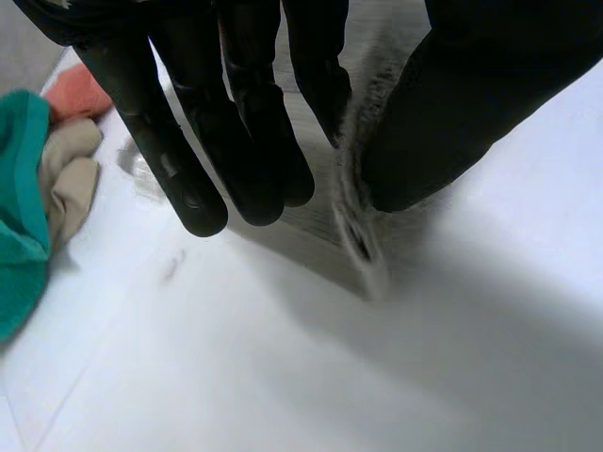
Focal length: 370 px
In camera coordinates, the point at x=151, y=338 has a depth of 10in.
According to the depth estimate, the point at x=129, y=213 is 13in from the camera.
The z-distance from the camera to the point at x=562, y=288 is 6in.
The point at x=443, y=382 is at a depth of 6in.
